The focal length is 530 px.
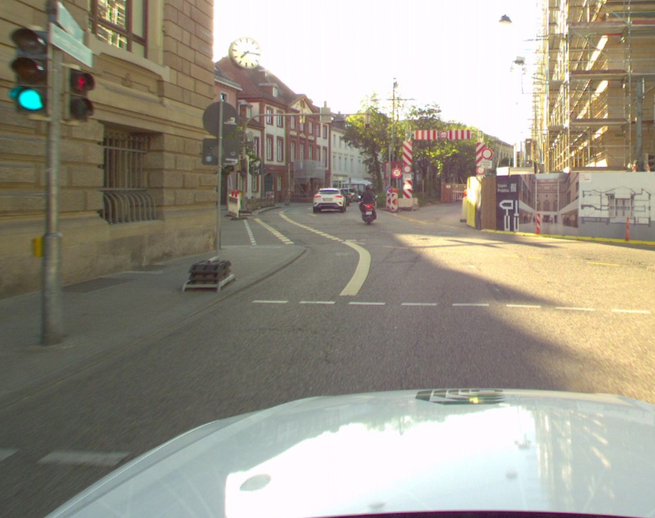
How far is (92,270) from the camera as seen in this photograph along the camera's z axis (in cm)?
1028

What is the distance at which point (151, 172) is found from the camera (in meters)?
12.4

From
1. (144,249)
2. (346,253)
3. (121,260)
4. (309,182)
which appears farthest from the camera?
(309,182)

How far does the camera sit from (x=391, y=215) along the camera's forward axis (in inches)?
1116

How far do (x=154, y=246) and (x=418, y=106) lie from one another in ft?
148

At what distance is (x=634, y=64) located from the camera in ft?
67.3

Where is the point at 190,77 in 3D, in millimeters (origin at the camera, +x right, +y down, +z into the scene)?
(-3111, -4292, 13358)

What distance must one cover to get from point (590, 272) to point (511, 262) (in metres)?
1.82

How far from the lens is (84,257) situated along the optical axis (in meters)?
9.96

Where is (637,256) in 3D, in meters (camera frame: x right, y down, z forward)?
(6.91, 0.03, 10.86)

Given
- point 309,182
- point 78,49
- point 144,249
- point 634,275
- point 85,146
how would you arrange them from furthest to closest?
1. point 309,182
2. point 144,249
3. point 85,146
4. point 634,275
5. point 78,49

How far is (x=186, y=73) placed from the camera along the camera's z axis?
13.2 metres

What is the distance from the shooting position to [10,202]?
8.50m

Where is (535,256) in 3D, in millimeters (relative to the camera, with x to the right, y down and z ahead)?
(4637, -7, 11298)

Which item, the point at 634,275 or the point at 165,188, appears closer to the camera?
the point at 634,275

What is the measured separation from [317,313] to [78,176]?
16.8ft

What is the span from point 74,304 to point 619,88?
2188 centimetres

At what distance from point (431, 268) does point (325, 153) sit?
2595 inches

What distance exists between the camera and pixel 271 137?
2359 inches

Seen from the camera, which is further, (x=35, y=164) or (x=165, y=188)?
(x=165, y=188)

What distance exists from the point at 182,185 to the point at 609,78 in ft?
59.5

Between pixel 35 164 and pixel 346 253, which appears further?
pixel 346 253

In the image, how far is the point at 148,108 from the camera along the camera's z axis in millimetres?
11383
